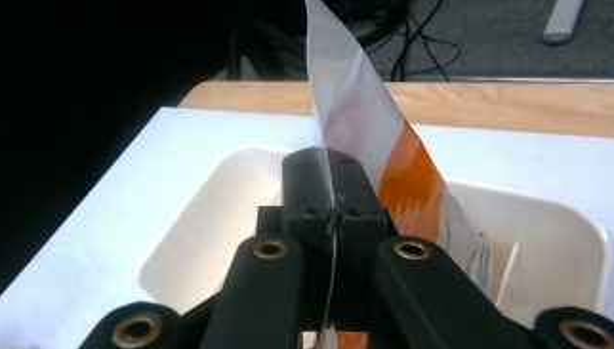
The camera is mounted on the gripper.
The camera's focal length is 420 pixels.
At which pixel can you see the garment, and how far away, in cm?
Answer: I can't find the garment in this picture.
In this picture, how far from the camera is the spot at pixel (48, 307)?
Answer: 41.9 centimetres.
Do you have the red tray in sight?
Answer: No.
Would you say the tray at (187, 252) sits under 70 centimetres away from the camera?
Answer: Yes.
